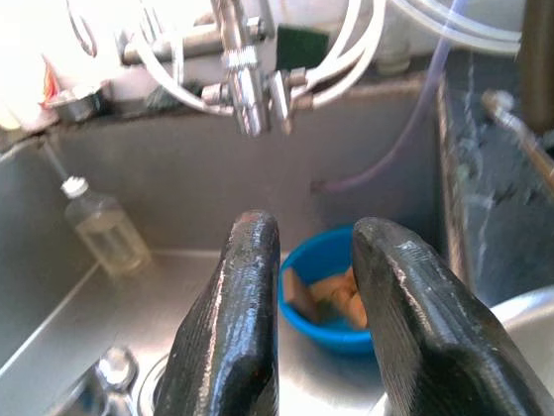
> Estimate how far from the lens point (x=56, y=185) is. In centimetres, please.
approx. 57.4 cm
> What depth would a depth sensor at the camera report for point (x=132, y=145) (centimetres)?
approx. 51.4 cm
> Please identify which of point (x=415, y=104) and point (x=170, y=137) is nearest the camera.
point (x=415, y=104)
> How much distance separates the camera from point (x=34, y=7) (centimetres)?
approx. 52.6 cm
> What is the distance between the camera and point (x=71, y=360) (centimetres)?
approx. 49.4 cm
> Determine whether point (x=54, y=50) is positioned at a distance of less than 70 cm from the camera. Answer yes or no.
yes
